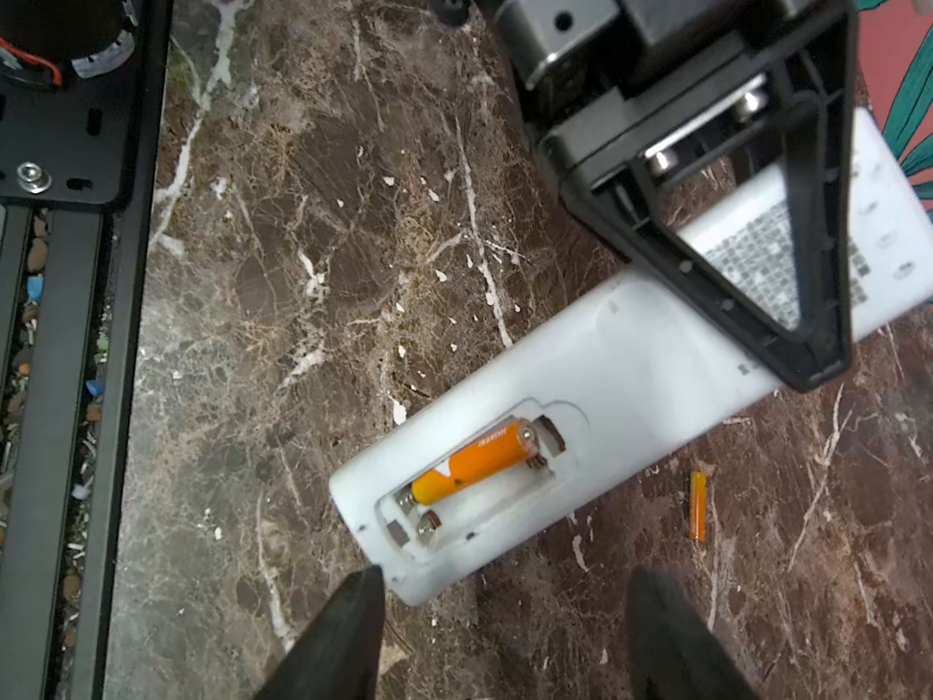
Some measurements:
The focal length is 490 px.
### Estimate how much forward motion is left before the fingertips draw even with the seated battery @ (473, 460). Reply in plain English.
About 4.8 centimeters along the axis.

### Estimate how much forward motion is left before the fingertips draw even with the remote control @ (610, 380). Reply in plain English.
About 5.2 centimeters along the axis.

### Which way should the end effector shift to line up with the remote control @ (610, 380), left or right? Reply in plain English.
Pretty sure it's right.

